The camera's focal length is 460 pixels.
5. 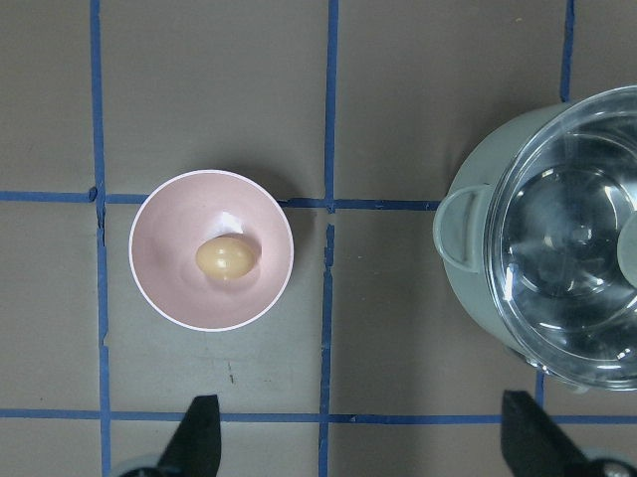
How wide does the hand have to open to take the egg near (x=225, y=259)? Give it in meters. ~0.058 m.
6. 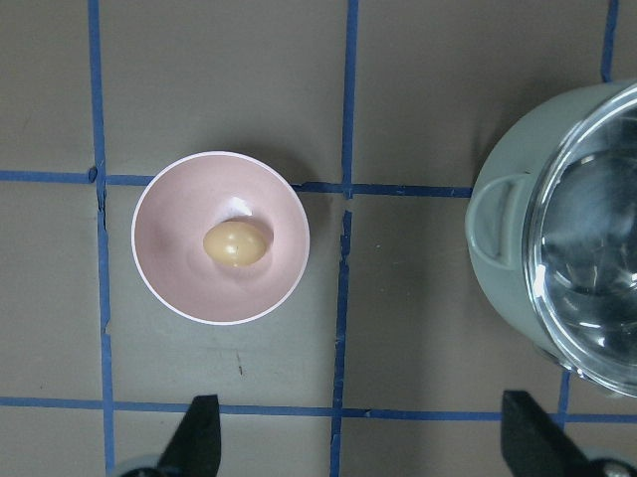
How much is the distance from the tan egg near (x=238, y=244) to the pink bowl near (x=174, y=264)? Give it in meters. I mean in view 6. ~0.067 m.
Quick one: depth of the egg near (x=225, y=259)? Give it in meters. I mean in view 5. ~0.448 m.
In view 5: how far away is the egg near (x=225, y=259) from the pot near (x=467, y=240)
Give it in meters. ~0.225 m.
